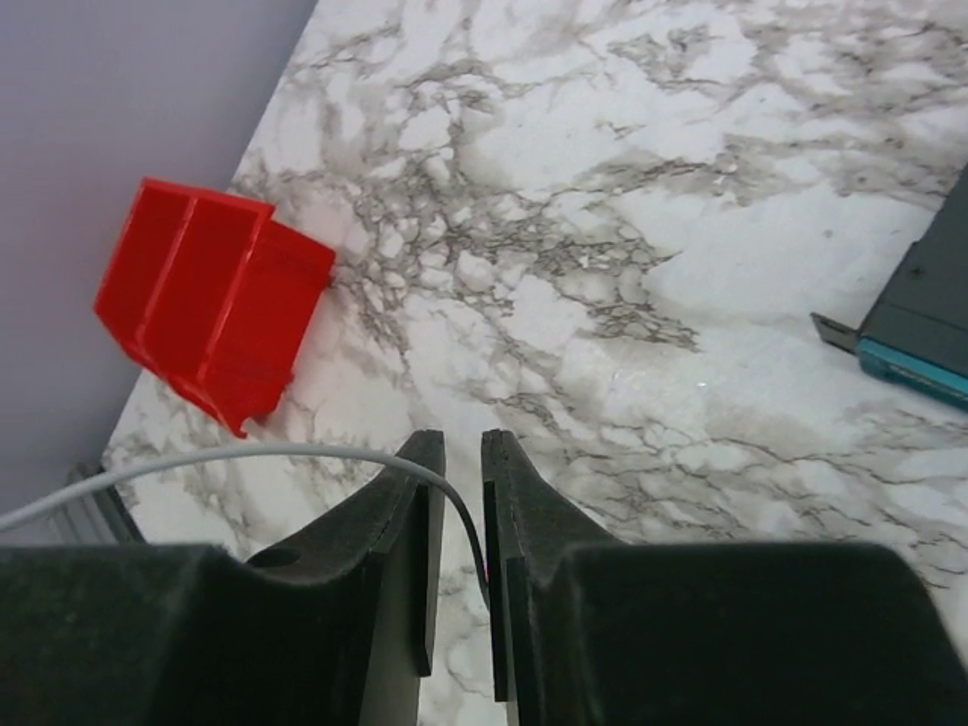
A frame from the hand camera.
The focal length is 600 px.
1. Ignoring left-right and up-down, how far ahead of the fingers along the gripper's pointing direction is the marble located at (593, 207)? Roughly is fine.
About 23 cm
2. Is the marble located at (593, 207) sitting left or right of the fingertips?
Right
